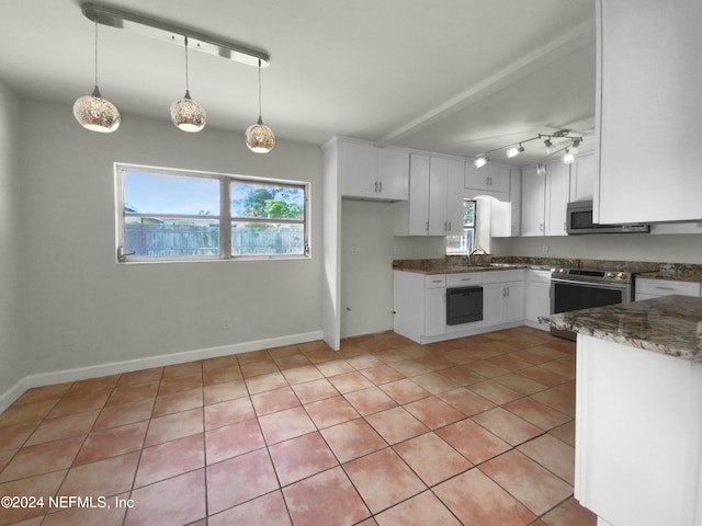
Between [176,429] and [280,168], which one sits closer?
[176,429]

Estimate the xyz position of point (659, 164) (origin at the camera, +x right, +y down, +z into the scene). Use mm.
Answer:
(1160, -369, 1118)

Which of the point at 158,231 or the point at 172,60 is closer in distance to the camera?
the point at 172,60

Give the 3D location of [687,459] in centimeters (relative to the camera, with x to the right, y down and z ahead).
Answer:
(116, 68, 103)

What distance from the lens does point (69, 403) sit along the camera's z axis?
7.73 feet

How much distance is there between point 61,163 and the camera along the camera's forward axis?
261cm

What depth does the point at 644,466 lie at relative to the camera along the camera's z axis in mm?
1134

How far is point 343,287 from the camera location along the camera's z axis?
12.9 ft

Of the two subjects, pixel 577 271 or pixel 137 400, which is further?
pixel 577 271

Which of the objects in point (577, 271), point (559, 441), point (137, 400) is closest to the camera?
point (559, 441)

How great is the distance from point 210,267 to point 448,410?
2701 mm

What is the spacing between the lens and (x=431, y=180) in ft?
13.3

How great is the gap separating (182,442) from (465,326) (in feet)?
10.9

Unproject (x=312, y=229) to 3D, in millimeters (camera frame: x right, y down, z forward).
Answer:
(-488, -419, 3729)

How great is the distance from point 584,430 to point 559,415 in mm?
1083

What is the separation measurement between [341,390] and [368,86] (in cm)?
251

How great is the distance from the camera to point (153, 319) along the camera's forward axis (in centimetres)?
300

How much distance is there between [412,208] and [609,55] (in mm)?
2720

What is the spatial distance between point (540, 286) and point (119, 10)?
5031mm

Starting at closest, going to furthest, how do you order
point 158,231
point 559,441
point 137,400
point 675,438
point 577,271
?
point 675,438, point 559,441, point 137,400, point 158,231, point 577,271

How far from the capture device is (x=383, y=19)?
1640 mm

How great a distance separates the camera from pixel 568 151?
3.45 meters

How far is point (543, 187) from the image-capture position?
4484mm
